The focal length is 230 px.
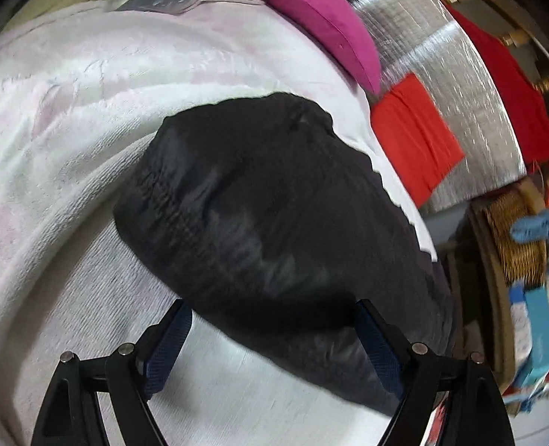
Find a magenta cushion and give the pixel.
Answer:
(332,29)

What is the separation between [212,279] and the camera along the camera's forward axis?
89mm

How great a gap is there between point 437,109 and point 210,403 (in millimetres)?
1023

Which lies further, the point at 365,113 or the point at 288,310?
the point at 365,113

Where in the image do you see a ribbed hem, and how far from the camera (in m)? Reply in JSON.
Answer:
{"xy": [163, 198], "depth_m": 0.079}

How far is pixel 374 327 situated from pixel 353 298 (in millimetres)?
27

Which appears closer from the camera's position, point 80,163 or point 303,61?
point 80,163

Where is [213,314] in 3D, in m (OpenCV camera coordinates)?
(-0.028, 0.042, 0.097)

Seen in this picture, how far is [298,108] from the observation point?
0.584 feet

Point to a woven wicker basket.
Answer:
[511, 245]

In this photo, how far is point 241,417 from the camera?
0.106 m

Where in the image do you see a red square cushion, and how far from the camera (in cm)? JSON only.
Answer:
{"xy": [413, 133], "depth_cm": 63.3}

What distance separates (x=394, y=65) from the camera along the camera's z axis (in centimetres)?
62.2

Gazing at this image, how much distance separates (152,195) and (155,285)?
2.50 inches

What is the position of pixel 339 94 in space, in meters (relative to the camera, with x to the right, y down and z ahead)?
(0.131, -0.263, 0.400)

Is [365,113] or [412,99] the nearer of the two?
[365,113]

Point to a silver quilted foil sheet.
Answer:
(459, 77)

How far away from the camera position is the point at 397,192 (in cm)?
49.2

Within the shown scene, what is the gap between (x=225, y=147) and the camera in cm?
9.7

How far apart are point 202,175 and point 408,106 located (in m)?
0.826

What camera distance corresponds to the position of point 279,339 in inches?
3.99

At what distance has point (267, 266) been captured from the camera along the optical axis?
9.1 centimetres
